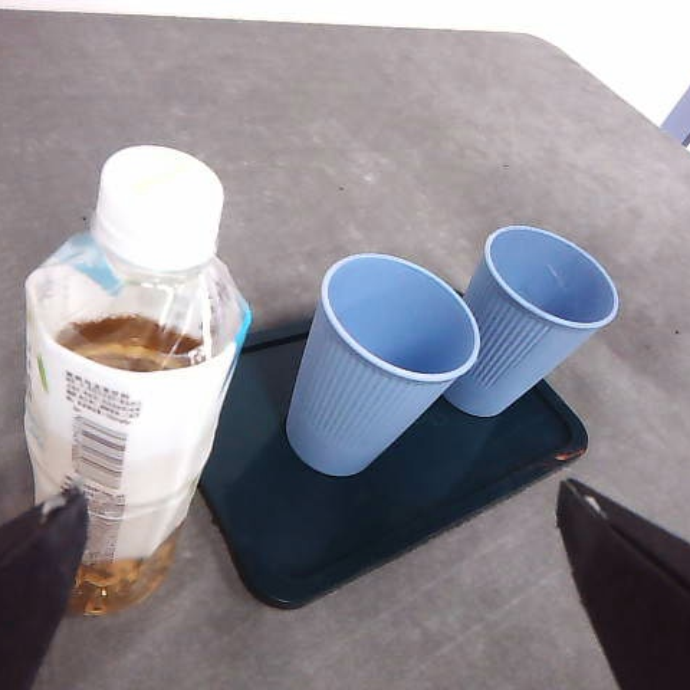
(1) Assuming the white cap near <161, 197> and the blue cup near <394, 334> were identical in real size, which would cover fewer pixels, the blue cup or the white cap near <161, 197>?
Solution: the blue cup
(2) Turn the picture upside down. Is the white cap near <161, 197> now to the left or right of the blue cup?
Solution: right
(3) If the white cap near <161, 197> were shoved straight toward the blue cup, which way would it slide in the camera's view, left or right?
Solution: right
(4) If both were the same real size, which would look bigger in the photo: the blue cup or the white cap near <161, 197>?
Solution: the white cap
